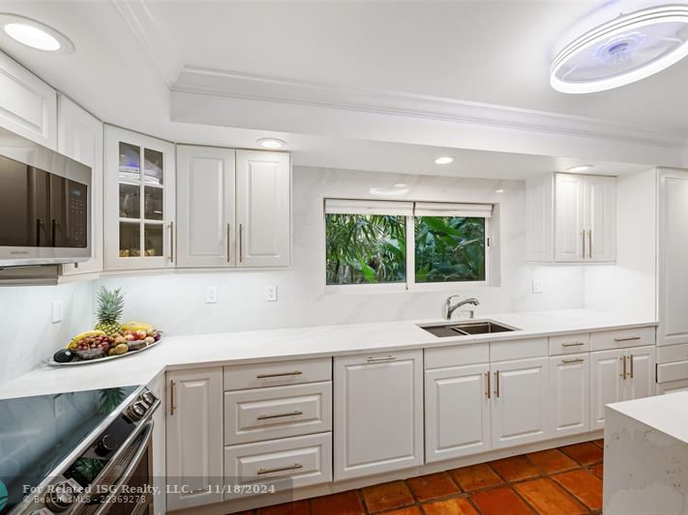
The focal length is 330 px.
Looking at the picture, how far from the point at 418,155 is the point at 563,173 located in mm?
1426

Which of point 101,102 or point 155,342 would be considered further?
point 155,342

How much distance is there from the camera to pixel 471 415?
2144 mm

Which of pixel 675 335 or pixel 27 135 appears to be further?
pixel 675 335

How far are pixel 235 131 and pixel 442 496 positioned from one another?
94.9 inches

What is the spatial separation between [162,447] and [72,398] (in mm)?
580

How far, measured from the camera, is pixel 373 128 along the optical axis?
192 cm

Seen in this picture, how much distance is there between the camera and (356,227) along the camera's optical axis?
2.78 m

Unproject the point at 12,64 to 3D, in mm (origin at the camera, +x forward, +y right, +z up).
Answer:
(1181, -1136, 664)

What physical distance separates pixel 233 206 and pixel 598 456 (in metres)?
3.03

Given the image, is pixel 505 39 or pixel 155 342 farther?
pixel 155 342

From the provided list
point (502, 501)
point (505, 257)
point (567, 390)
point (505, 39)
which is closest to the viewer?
point (505, 39)

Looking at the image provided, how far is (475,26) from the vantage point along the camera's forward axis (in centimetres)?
132

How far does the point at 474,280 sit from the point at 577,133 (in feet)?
4.53

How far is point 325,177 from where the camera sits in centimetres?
256

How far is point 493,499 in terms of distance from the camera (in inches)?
75.1

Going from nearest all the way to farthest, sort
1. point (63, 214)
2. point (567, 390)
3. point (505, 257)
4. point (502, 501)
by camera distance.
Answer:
point (63, 214) → point (502, 501) → point (567, 390) → point (505, 257)

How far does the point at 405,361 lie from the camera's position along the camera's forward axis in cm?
205

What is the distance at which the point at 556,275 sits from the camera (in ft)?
10.1

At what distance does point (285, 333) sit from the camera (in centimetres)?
233

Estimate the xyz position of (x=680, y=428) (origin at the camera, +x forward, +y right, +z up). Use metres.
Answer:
(1.07, 1.13, -0.57)

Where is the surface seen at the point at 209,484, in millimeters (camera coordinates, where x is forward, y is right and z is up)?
(1784, -709, -1204)

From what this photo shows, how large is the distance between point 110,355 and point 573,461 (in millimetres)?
2986
